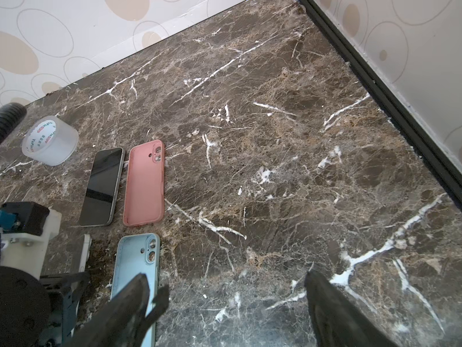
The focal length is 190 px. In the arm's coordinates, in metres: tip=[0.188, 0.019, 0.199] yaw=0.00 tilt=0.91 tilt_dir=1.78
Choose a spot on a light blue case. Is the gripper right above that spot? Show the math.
Light blue case: at (133, 263)
Spot straight below the gripper: (263, 269)
Error right in the image ≈ -0.205 m
Error up in the image ≈ 0.009 m
Image right, in the arm's axes = (cos(yaw), sin(yaw)) = (cos(0.00), sin(0.00)) = (1.000, 0.000)
Image up, in the arm's axes = (-sin(yaw), cos(yaw)) = (0.000, 1.000)
Move = error right · image right + error up · image up = -0.205 · (1.000, 0.000) + 0.009 · (0.000, 1.000) = (-0.205, 0.009) m
Goal = tip + move = (0.188, 0.019) + (-0.205, 0.009) = (-0.017, 0.028) m
Length of the move = √((-0.205)² + 0.009²) = 0.205 m
Lined up (within 0.02 m)? 0.205 ≥ 0.02, so no
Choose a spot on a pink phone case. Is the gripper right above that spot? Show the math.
Pink phone case: at (144, 205)
Spot straight below the gripper: (263, 269)
Error right in the image ≈ -0.200 m
Error up in the image ≈ 0.097 m
Image right, in the arm's axes = (cos(yaw), sin(yaw)) = (cos(0.00), sin(0.00)) = (1.000, 0.000)
Image up, in the arm's axes = (-sin(yaw), cos(yaw)) = (0.000, 1.000)
Move = error right · image right + error up · image up = -0.200 · (1.000, 0.000) + 0.097 · (0.000, 1.000) = (-0.200, 0.097) m
Goal = tip + move = (0.188, 0.019) + (-0.200, 0.097) = (-0.012, 0.116) m
Length of the move = √((-0.200)² + 0.097²) = 0.222 m
Lined up (within 0.02 m)? 0.222 ≥ 0.02, so no
